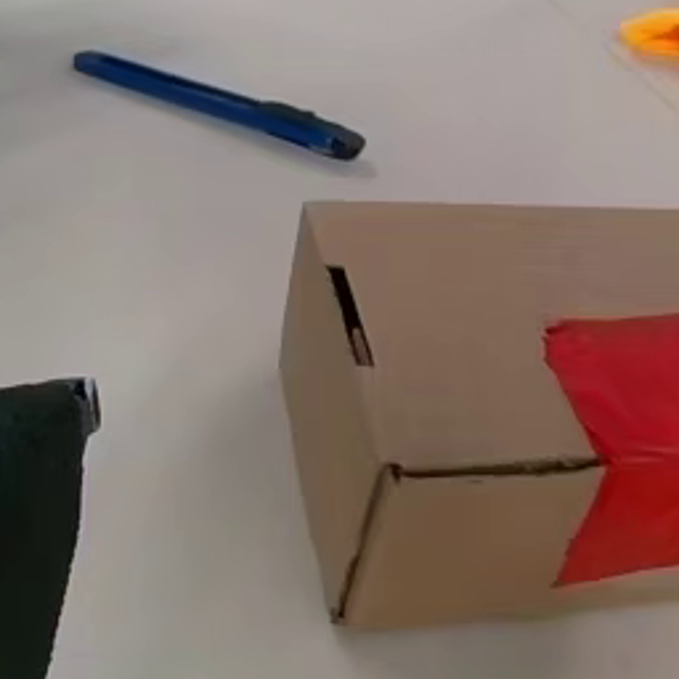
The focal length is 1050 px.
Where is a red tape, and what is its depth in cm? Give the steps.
Position in the image: (656, 393)
Edge pixels: (659, 318), (676, 566)
Span in pixels = √((676 - 659)² + (566 - 318)²) = 249 px
Physical span ≈ 5.7 cm
Distance from the camera = focal length × physical span / span in pixels = 1050 × 5.7 / 249 = 24.0 cm
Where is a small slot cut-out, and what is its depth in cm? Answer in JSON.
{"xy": [338, 274], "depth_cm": 23.2}
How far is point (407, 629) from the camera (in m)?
0.237
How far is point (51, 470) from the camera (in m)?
0.089
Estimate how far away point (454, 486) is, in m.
0.199
